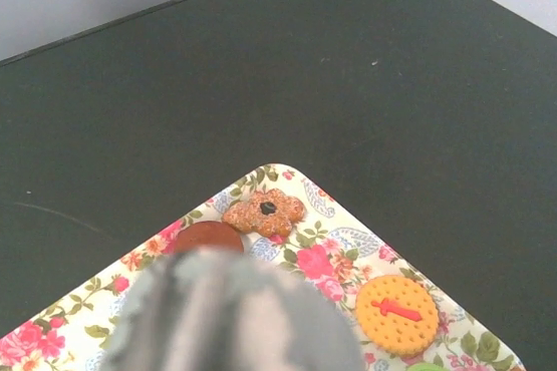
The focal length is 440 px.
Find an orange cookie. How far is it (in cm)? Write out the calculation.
Location: (395, 306)
Edge pixels: (361, 290), (432, 337)
Size in the image = sqrt((432 - 361)^2 + (337 - 290)^2) = 85 px
Actual size: about 4.7 cm
Distance = focal length * actual size / size in the image = 440 * 4.7 / 85 = 24.3 cm
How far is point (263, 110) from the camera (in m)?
0.37
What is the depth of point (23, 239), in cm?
29.9
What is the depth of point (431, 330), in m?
0.25
